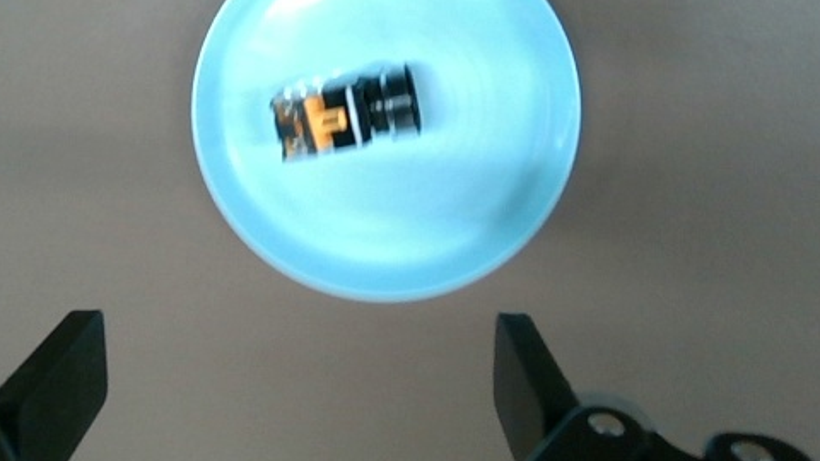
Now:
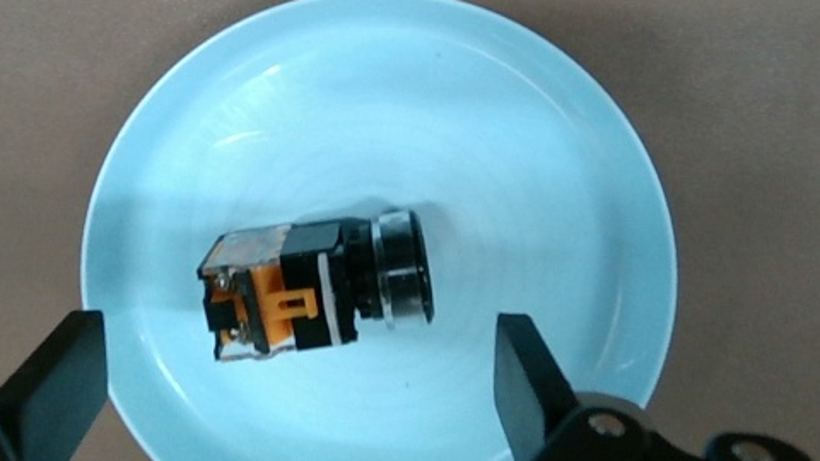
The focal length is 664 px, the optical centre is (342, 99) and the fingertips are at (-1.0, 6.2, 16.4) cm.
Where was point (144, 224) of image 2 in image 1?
[229, 88]
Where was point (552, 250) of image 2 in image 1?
[502, 91]
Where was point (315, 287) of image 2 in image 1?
[345, 108]
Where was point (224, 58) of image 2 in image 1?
out of view
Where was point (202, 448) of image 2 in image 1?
[273, 227]
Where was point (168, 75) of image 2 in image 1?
out of view
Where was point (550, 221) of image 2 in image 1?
[500, 70]
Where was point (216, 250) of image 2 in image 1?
[279, 96]
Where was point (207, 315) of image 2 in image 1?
[277, 130]
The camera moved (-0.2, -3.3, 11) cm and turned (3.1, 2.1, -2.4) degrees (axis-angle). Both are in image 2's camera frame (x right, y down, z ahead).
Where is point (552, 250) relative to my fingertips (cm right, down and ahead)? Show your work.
In image 1: (502, 91)
Lens distortion: small
With the camera's turn undone = (502, 91) rotated by (-3.1, -2.1, 2.4) degrees = (476, 133)
Disparity in y = 133 - 250 = -117 px
Pixels from centre = 133 - 99 = 34 px
Depth = (focal length * move down - pixels from centre * move ahead) / disparity = (664 * (-3.3) - 34 * 11) / (-117) = (-2191.2 - 374) / (-117) = -2565.2 / (-117) = 21.9 cm
Right of the camera = (x - centre x) * depth / focal length = (552 - 342) * 21.9 / 664 = 6.9 cm
Down from the camera = (y - centre y) * depth / focal length = (250 - 99) * 21.9 / 664 = 5.0 cm
Offset = (right, down, depth) - fingertips = (6.9, 5.0, 21.9) - (-1.0, 6.2, 16.4) = (7.9, -1.2, 5.5) cm
Between the fingers? no
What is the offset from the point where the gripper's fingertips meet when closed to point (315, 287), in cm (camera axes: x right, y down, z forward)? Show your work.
In image 1: (345, 108)
Lens distortion: small
With the camera's turn undone = (345, 108) rotated by (-3.1, -2.1, 2.4) degrees = (320, 144)
Disparity in y = 144 - 287 = -143 px
Pixels from centre = 144 - 99 = 45 px
Depth = (focal length * move down - pixels from centre * move ahead) / disparity = (664 * (-3.3) - 45 * 11) / (-143) = (-2191.2 - 495) / (-143) = -2686.2 / (-143) = 18.8 cm
Right of the camera = (x - centre x) * depth / focal length = (315 - 342) * 18.8 / 664 = -0.8 cm
Down from the camera = (y - centre y) * depth / focal length = (287 - 99) * 18.8 / 664 = 5.3 cm
Offset = (right, down, depth) - fingertips = (-0.8, 5.3, 18.8) - (-1.0, 6.2, 16.4) = (0.2, -0.9, 2.4) cm
Between the fingers? no
